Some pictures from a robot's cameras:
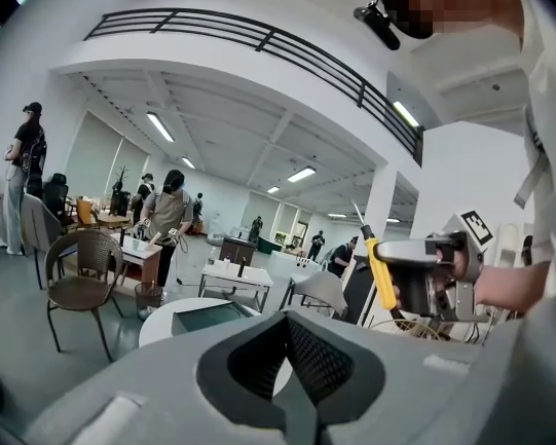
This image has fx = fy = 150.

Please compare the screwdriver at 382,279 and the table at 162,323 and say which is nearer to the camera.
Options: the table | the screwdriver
the screwdriver
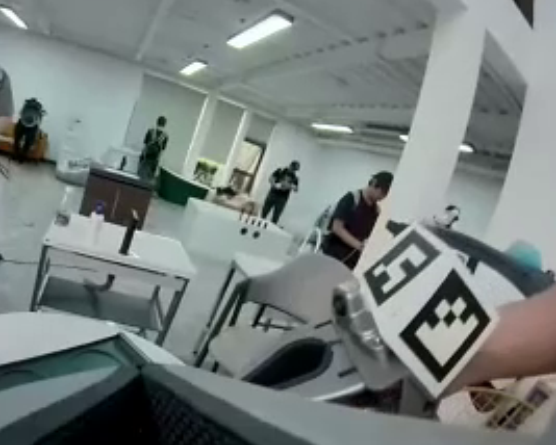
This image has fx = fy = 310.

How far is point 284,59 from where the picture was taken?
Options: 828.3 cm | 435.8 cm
435.8 cm
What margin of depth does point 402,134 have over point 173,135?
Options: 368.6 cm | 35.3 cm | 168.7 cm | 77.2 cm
77.2 cm
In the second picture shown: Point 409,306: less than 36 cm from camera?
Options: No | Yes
Yes
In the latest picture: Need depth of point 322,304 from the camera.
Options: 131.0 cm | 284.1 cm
131.0 cm
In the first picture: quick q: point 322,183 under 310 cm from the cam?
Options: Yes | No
No
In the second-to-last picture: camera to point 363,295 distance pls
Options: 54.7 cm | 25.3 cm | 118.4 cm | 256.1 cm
118.4 cm
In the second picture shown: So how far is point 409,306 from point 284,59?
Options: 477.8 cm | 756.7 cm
477.8 cm
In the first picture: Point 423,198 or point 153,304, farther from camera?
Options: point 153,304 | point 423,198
point 423,198
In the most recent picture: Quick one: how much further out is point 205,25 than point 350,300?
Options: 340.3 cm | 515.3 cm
340.3 cm
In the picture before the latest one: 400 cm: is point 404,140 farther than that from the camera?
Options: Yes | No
No
